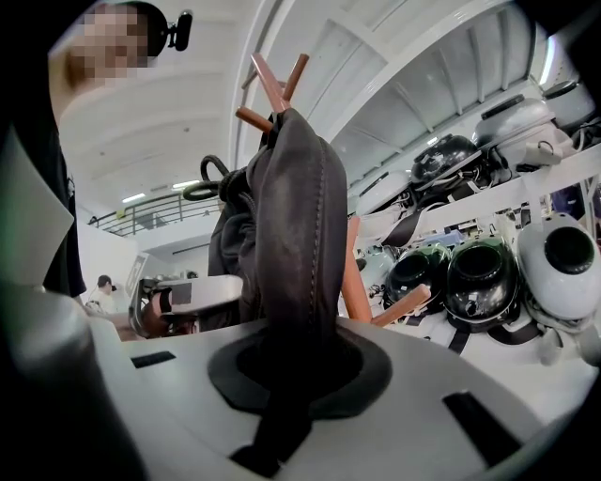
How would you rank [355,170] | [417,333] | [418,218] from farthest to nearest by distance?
[355,170] > [417,333] > [418,218]

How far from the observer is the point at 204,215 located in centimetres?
337.4

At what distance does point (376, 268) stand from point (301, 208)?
0.86m

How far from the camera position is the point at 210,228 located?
11.057ft

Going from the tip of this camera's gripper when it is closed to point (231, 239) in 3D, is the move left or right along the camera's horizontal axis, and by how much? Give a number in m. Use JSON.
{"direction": "left", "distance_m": 0.063}

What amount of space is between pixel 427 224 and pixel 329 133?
0.50 m

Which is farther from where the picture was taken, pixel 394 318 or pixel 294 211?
pixel 394 318

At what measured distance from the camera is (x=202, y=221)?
330.9cm

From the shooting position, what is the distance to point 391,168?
2.775 ft

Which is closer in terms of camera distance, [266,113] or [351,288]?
[351,288]

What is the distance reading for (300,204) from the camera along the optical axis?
79 mm

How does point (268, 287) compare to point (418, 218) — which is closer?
point (268, 287)

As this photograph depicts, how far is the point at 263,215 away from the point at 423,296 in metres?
0.19

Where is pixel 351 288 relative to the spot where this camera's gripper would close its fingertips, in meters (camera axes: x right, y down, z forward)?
(0.073, 0.010, 0.073)

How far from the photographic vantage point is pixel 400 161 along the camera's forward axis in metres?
0.77

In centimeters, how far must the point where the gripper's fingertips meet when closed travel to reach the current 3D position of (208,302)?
7.8

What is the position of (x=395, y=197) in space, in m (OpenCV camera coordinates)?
(0.375, -0.177, 0.497)

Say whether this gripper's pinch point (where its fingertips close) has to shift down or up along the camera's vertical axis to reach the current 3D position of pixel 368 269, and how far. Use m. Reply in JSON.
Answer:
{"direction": "down", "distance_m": 0.109}

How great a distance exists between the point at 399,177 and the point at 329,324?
68.4 centimetres

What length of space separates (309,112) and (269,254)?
1.92 meters

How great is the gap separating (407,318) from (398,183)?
57.2 cm

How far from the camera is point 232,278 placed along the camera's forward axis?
11.8 cm

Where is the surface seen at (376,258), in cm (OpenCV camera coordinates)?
(47.3, 10.9, 84.8)

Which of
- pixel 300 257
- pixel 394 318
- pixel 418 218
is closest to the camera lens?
pixel 300 257

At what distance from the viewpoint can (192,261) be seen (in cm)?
346.3

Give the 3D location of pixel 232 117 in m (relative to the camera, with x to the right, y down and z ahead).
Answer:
(-0.712, -1.267, 1.093)

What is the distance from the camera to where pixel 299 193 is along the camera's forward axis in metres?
0.08
